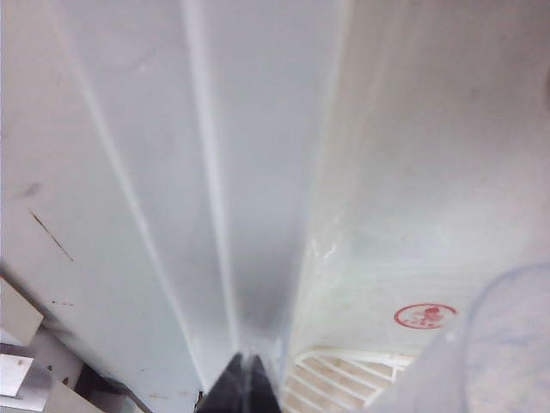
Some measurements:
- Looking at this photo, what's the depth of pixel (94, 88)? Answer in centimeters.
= 10.1
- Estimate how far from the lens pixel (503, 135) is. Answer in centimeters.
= 9.3
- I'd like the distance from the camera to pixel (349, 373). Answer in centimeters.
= 19.8
